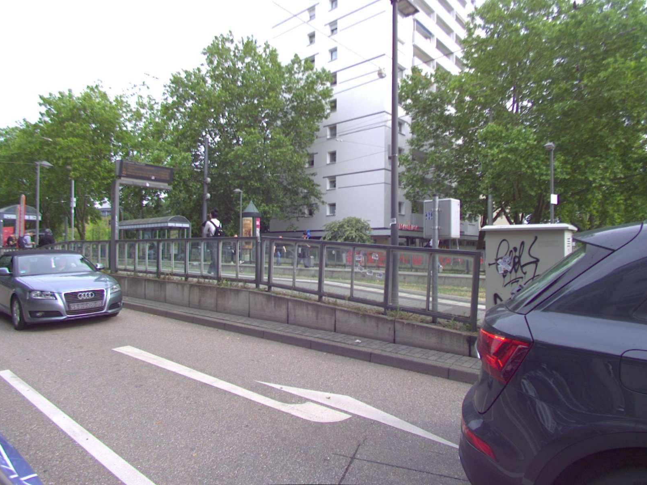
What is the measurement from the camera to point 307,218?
152 ft

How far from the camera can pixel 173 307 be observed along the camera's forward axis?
28.5ft

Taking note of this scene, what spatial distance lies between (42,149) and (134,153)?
1017cm

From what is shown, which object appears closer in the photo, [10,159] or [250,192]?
[250,192]

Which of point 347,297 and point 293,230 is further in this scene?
point 293,230

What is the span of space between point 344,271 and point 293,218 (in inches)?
1200

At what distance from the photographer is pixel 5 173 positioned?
47447mm

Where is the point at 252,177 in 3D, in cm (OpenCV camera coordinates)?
(-729, -654, 4150)

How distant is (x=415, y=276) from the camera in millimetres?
14792

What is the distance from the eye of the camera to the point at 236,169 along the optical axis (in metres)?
37.5

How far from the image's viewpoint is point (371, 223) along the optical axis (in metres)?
40.2

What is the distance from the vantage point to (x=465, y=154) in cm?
3649

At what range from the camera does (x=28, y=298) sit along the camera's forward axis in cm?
712

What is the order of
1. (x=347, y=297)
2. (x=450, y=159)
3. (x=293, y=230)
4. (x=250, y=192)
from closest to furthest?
1. (x=347, y=297)
2. (x=450, y=159)
3. (x=250, y=192)
4. (x=293, y=230)

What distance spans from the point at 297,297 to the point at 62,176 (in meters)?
48.2

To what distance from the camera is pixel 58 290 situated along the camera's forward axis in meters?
7.33

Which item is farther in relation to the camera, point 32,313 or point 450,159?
point 450,159

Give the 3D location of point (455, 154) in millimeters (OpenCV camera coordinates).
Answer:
(10969, -7111, 33584)

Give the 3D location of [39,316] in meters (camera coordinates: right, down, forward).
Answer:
(-5.09, 1.29, 7.12)

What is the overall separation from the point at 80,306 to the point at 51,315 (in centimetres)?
47

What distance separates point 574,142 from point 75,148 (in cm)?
4140

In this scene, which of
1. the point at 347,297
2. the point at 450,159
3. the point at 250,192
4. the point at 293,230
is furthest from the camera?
the point at 293,230

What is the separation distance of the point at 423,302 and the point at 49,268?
774 centimetres
